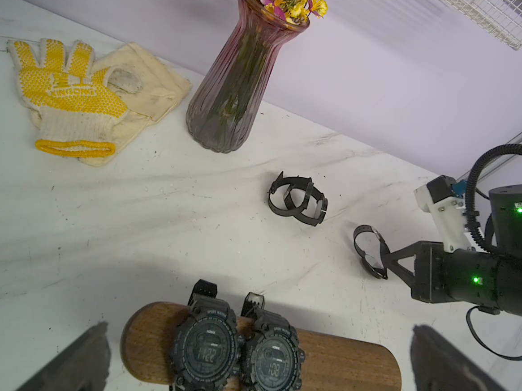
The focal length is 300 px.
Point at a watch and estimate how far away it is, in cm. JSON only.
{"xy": [209, 341], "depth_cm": 21.6}
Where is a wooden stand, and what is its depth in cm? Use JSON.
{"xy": [349, 372], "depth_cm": 27.1}
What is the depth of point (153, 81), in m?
0.493
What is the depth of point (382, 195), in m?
0.642
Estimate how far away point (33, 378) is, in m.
0.069
